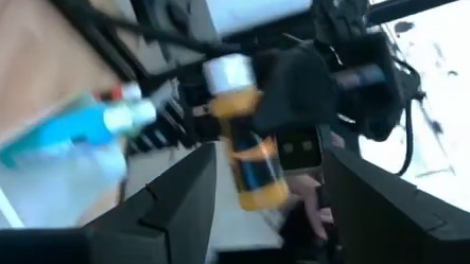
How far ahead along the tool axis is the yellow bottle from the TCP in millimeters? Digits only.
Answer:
93
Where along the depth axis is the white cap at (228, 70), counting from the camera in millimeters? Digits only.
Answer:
217
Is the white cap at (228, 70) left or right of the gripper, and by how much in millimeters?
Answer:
left: 17
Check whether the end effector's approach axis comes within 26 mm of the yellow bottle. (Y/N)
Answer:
N
